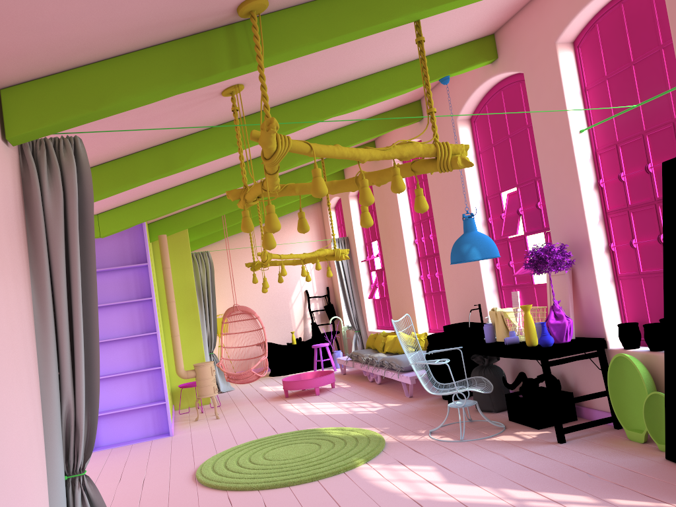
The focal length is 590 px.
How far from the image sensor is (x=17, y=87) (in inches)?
126

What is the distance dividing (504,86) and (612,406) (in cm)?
366

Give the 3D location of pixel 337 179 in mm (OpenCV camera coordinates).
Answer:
(-21, -1687, 12189)

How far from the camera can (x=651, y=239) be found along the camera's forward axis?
4958 millimetres

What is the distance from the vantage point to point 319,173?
343cm

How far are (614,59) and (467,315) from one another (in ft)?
12.3

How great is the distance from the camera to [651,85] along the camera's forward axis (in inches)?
188

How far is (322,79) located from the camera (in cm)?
547

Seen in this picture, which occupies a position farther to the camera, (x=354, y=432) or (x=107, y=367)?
(x=107, y=367)

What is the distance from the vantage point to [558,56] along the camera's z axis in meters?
5.49

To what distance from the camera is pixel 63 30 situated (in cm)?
288

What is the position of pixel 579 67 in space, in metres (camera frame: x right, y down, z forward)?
(2.27, -1.81, 5.50)

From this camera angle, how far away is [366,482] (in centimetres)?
481

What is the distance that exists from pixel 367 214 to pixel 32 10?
2510 mm

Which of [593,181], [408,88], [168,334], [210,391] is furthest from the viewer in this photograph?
[168,334]

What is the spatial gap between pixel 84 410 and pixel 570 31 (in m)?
5.09

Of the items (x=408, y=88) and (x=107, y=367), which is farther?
(x=107, y=367)

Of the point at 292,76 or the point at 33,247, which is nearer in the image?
the point at 33,247

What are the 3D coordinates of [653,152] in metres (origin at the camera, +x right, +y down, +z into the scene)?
(2.60, -0.89, 4.83)

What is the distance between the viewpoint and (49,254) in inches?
136

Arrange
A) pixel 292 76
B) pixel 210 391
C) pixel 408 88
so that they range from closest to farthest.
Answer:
pixel 292 76
pixel 408 88
pixel 210 391

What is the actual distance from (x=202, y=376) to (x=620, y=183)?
6.15 m

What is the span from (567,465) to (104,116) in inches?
161
